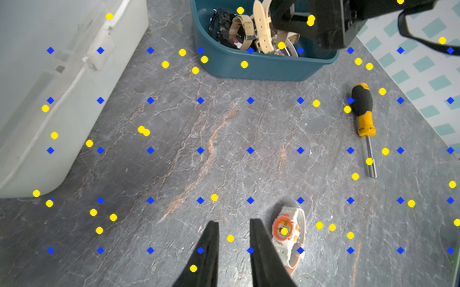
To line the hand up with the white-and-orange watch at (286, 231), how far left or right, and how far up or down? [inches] 2.5 to the right, 3.5 down
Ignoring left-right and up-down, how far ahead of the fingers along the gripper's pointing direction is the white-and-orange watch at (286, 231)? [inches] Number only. 2.4
